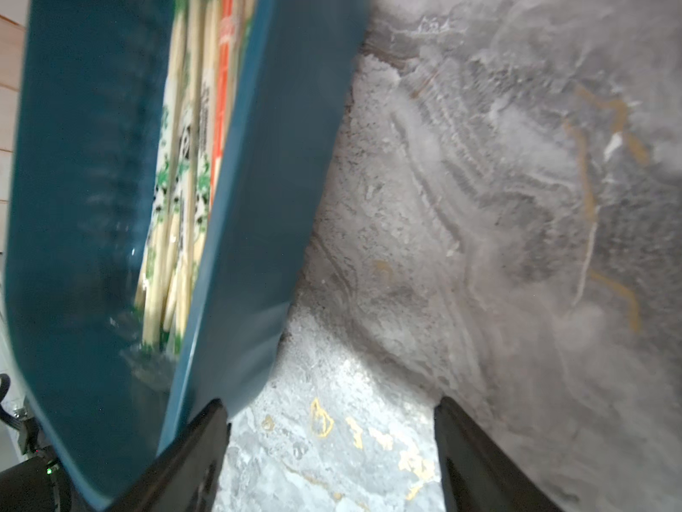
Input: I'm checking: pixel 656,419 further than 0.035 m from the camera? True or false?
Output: true
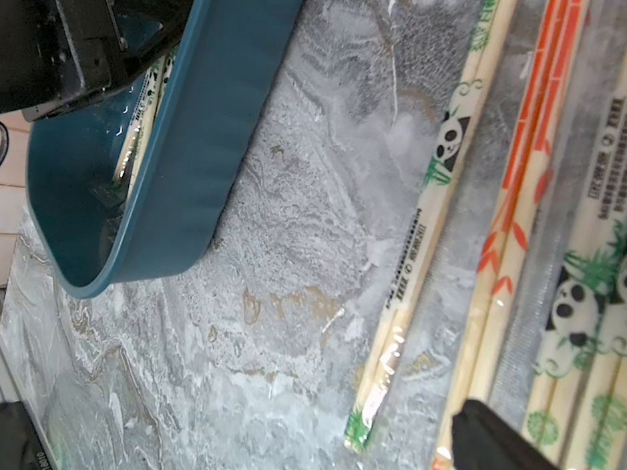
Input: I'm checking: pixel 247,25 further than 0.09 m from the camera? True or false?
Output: true
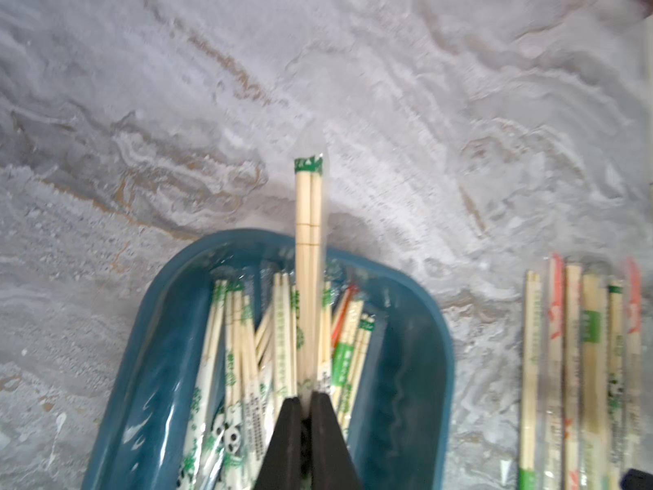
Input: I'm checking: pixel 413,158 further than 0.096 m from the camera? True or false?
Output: true
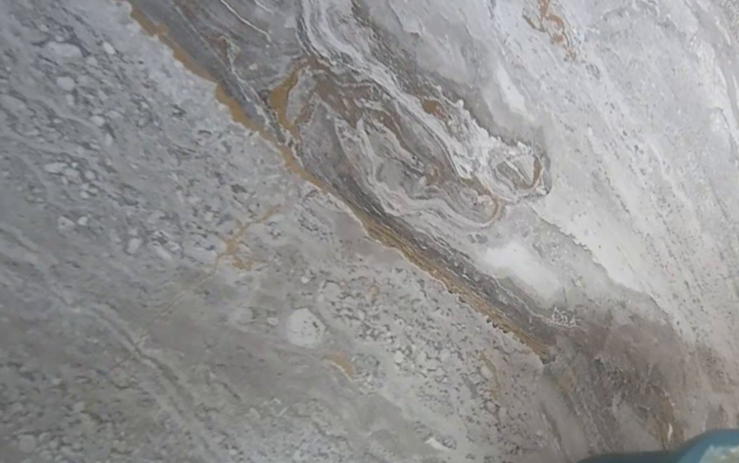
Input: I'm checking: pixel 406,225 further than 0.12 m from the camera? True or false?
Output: true
